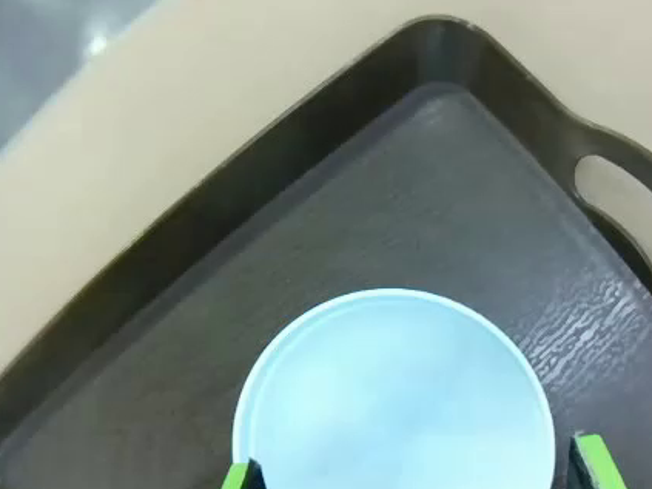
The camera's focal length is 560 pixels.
pixel [17, 463] depth estimate = 11.4 inches
pixel [62, 437] depth estimate = 11.1 inches
pixel [361, 202] depth estimate = 10.3 inches
pixel [301, 374] depth estimate = 7.9 inches
pixel [13, 317] depth estimate = 12.3 inches
pixel [201, 320] depth estimate = 10.7 inches
pixel [446, 276] z-depth = 9.5 inches
3D dist pixel [361, 202] to pixel [201, 320] = 3.8 inches
